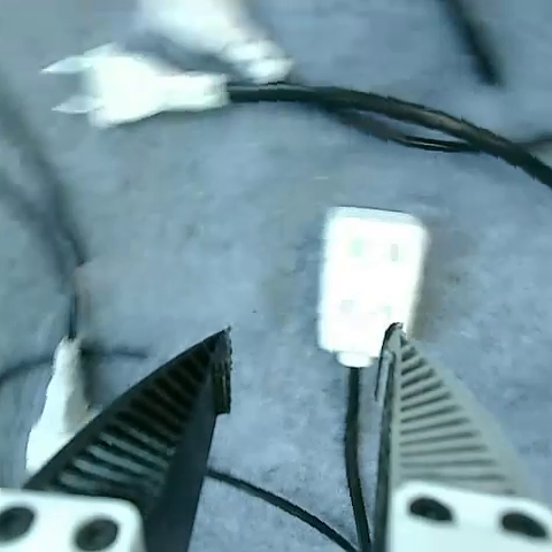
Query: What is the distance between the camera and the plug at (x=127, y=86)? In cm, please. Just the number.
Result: 16.3
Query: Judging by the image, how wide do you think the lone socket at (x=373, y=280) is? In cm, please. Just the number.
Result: 3.3
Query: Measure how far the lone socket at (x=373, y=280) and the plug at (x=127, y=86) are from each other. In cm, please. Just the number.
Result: 9.9
